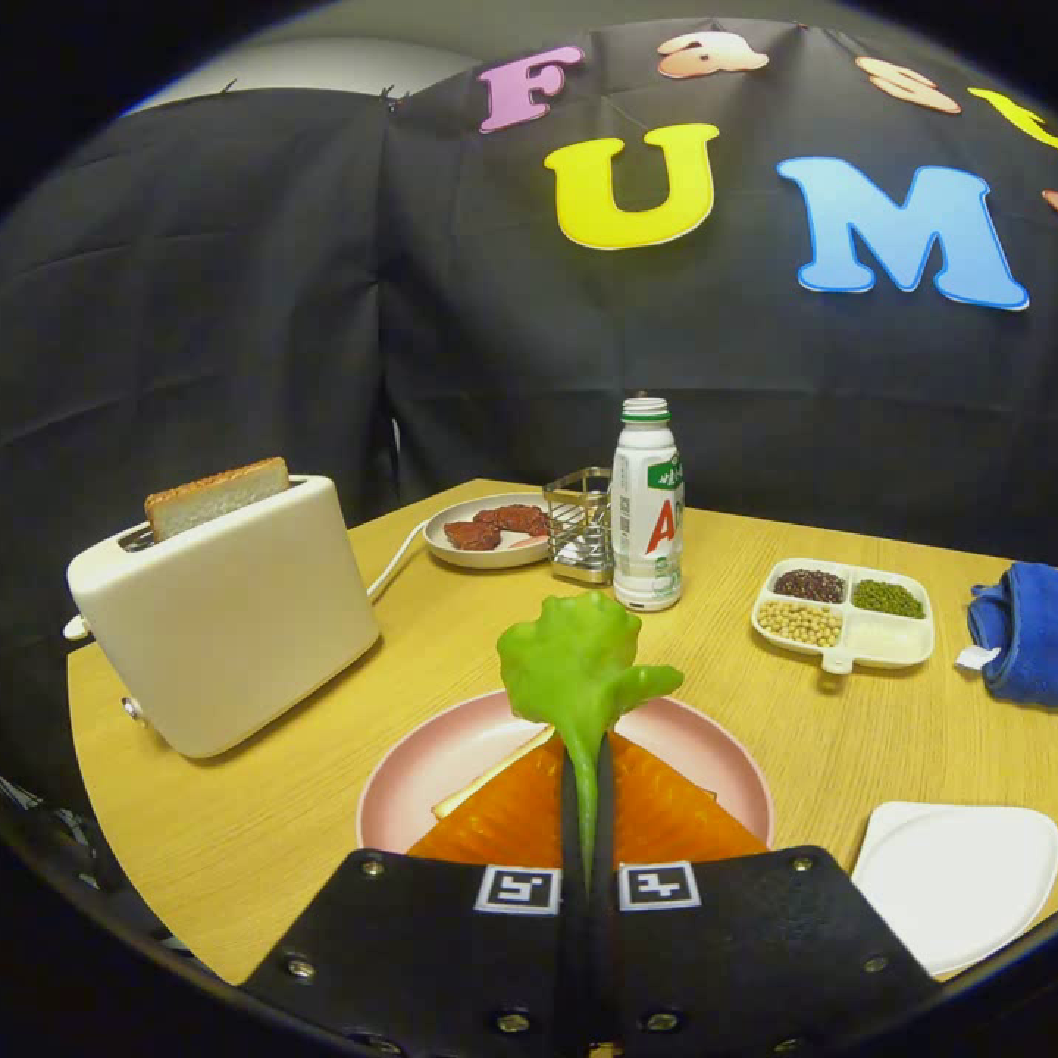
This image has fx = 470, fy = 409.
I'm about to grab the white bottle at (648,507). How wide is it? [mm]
59
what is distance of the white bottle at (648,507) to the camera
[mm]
378
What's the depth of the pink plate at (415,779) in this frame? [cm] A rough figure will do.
22
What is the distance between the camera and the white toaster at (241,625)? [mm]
243
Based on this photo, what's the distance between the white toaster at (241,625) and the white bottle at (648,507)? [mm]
322
